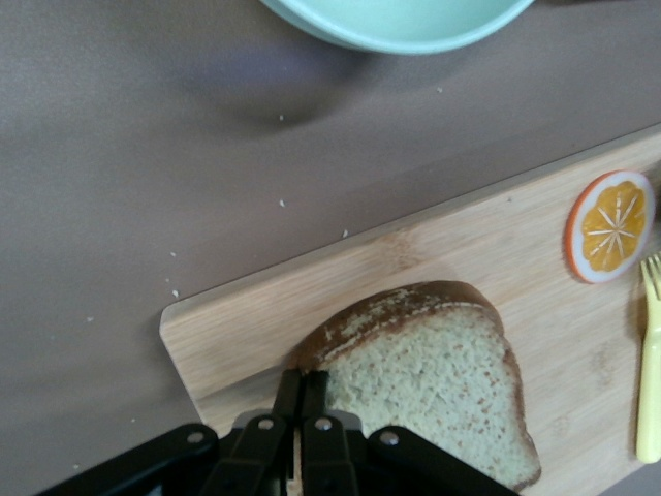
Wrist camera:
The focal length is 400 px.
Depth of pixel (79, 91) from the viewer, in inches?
Close to 5.0 in.
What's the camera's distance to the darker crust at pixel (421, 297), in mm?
I'd estimate 163 mm.
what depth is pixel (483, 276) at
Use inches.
That's 7.3 in.
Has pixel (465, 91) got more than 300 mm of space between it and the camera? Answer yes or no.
No
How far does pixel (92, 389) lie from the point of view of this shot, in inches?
Roughly 6.1 in from the viewpoint.
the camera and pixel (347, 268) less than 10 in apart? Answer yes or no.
Yes
